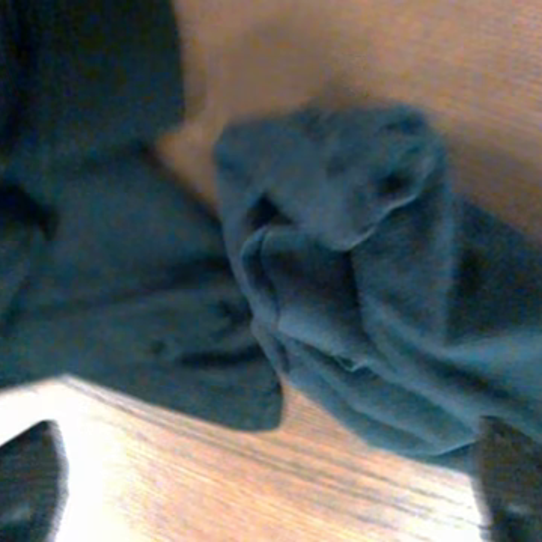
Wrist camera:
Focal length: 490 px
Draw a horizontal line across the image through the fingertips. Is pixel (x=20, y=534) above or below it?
below

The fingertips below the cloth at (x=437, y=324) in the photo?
yes

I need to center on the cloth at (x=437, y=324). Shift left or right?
right

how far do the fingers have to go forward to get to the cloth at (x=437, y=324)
6.9 centimeters

